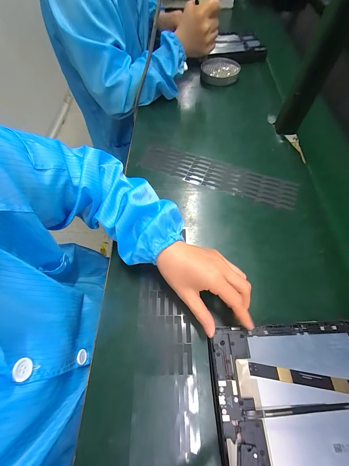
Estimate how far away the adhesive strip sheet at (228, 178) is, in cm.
43.0
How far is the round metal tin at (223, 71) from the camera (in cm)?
62.1
